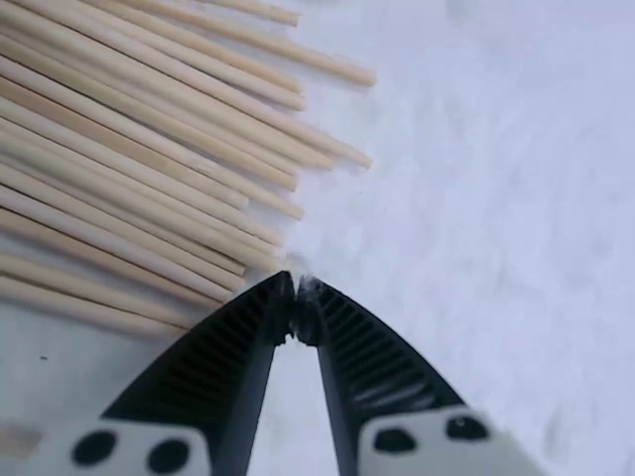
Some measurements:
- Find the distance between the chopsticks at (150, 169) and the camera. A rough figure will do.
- The chopsticks at (150, 169) is at a depth of 15 centimeters.
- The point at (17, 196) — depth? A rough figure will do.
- The distance from the camera to the point at (17, 196) is 14 centimeters.
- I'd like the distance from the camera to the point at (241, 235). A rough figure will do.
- The distance from the camera to the point at (241, 235) is 16 centimeters.
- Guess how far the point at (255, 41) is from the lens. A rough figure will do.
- The distance between the lens and the point at (255, 41) is 17 centimeters.
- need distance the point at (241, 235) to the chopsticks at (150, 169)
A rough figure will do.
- Between the point at (241, 235) and the chopsticks at (150, 169), the distance is 4 centimeters.
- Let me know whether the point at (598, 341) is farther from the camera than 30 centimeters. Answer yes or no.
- No
